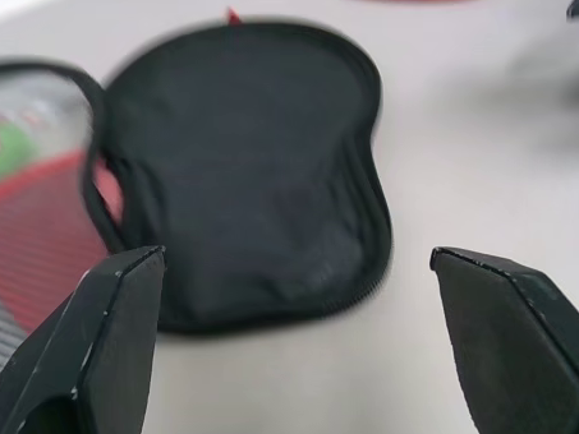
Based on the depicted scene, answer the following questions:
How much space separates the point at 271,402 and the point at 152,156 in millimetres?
147

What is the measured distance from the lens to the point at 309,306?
0.18 meters

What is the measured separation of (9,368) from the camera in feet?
0.20

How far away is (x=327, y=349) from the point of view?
169 millimetres

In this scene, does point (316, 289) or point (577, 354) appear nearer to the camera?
point (577, 354)

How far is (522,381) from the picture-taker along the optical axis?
7.3 cm

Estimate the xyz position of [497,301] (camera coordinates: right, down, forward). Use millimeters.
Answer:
(32, 13, 80)

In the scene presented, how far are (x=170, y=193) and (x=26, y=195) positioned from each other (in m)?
0.07

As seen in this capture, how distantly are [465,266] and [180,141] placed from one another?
0.19m

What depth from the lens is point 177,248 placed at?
20.6cm

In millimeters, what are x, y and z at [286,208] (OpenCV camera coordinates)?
(-1, -4, 217)

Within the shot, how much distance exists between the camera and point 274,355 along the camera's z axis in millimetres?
169

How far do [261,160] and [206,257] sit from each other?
0.06 meters

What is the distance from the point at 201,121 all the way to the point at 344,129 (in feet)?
0.25

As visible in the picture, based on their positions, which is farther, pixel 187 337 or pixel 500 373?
pixel 187 337

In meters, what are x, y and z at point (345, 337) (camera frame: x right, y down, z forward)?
(0.019, 0.041, 0.173)

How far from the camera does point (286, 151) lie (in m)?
0.24

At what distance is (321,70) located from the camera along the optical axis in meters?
0.30

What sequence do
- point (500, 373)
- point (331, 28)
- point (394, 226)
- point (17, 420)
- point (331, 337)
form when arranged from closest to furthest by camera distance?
point (17, 420) < point (500, 373) < point (331, 337) < point (394, 226) < point (331, 28)

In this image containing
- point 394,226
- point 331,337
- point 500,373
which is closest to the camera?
point 500,373

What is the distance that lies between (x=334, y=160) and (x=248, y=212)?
0.161 feet

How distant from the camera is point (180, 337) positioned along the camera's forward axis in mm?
179
